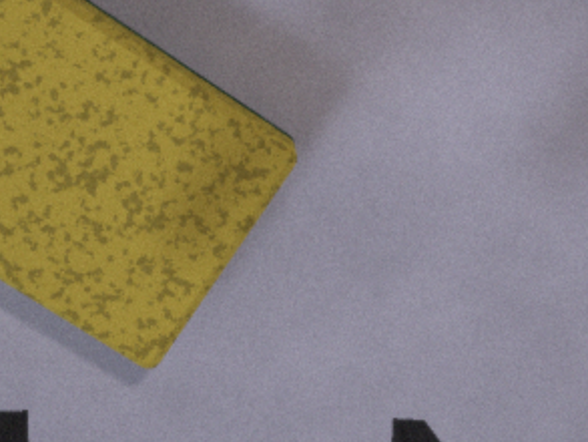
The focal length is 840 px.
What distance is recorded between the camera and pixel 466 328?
0.215m

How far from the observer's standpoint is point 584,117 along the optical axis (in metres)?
0.204

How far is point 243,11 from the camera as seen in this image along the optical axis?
196 millimetres

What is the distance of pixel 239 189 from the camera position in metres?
0.181

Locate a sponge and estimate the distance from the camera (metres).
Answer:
(43,139), 0.177 metres

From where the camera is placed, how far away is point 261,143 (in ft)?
0.586

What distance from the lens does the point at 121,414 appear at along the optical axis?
8.58 inches
